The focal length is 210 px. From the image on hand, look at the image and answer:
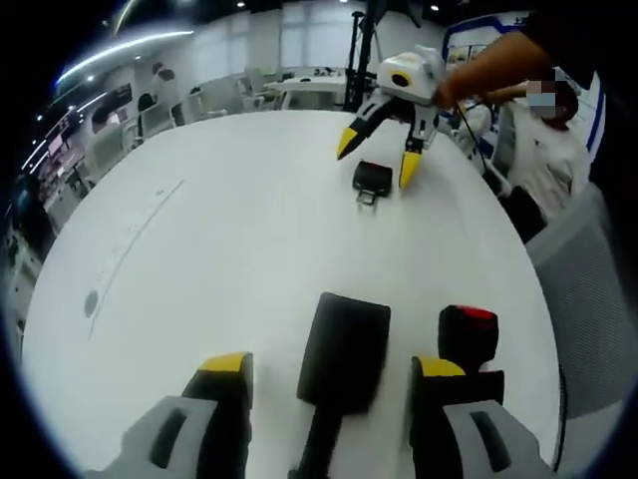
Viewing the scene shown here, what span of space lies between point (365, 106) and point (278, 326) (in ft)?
1.011

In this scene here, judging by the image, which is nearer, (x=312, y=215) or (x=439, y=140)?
(x=312, y=215)

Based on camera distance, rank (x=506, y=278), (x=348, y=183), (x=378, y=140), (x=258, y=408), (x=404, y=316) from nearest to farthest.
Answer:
(x=258, y=408) → (x=404, y=316) → (x=506, y=278) → (x=348, y=183) → (x=378, y=140)

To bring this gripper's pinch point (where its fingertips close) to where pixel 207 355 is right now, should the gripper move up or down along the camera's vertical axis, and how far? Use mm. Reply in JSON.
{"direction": "down", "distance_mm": 21}

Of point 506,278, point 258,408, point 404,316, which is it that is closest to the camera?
point 258,408

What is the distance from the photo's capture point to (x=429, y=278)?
19.6cm

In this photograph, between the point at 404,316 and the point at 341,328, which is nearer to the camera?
the point at 341,328

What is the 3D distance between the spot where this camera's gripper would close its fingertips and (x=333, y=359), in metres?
0.009

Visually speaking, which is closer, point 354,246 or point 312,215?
point 354,246

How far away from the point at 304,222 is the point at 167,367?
0.685 ft

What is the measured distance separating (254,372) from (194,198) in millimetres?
266

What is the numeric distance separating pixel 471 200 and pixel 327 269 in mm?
290

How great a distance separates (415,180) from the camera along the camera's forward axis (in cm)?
31.4

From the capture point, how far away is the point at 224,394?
2.64 inches

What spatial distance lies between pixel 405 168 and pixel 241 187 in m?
0.232

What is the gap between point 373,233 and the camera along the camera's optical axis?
0.232 meters

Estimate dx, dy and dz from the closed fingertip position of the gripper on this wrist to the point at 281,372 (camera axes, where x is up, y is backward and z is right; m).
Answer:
(-0.027, -0.024, -0.039)

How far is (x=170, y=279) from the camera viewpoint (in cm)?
18.0

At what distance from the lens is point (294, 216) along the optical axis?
0.797ft

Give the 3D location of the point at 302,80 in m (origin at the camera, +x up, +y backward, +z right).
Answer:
(1.837, -1.593, -0.270)

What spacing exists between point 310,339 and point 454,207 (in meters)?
0.284

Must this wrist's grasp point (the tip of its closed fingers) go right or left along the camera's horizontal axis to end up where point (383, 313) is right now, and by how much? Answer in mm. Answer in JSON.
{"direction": "right", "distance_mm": 35}

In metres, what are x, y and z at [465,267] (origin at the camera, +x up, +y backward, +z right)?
(-0.011, -0.206, 0.156)

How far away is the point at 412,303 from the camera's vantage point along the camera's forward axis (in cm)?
17.9

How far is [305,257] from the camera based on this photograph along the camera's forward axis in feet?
0.675

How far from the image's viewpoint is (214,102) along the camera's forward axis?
6.032ft

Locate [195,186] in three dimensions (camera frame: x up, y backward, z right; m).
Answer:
(0.121, -0.287, -0.221)
